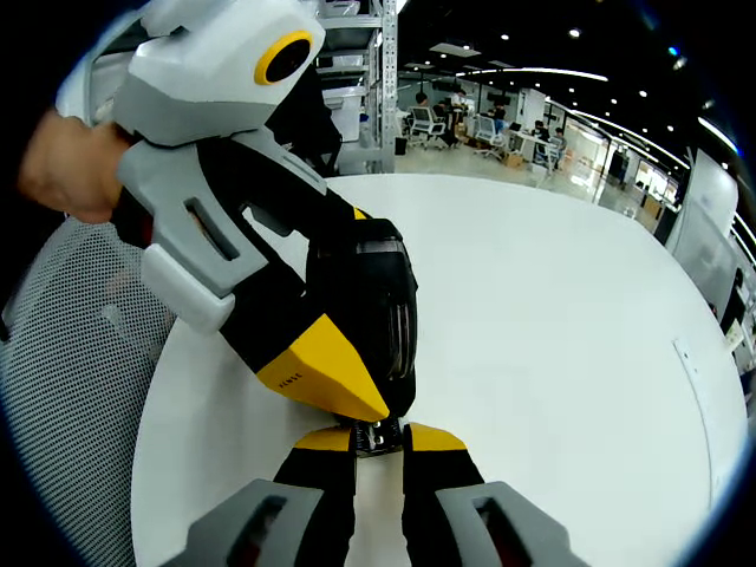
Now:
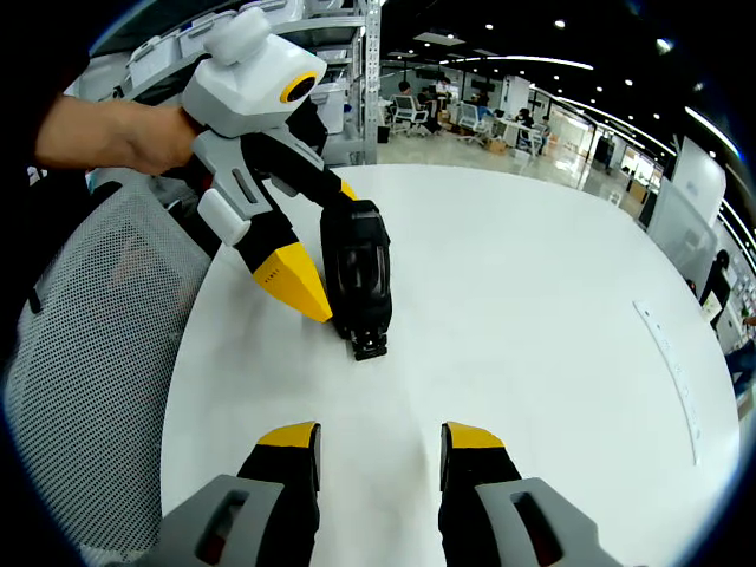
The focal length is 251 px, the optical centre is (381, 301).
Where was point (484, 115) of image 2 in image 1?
[501, 128]
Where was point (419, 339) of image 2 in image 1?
[452, 428]
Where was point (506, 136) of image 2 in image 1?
[523, 150]
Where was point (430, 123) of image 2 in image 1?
[447, 135]
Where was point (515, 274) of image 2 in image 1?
[567, 321]
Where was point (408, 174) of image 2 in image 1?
[431, 185]
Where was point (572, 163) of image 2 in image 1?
[587, 178]
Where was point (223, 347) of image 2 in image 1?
[190, 413]
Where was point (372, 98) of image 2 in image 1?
[389, 104]
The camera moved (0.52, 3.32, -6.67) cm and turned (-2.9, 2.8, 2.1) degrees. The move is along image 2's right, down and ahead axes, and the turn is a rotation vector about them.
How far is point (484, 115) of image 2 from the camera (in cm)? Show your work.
In image 1: (501, 128)
Lens distortion: too large to triangulate
Depth by eye ≈ 328.2 cm
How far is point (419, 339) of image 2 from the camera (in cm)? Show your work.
In image 1: (452, 428)
Lens distortion: too large to triangulate
Depth by eye ≈ 19.6 cm
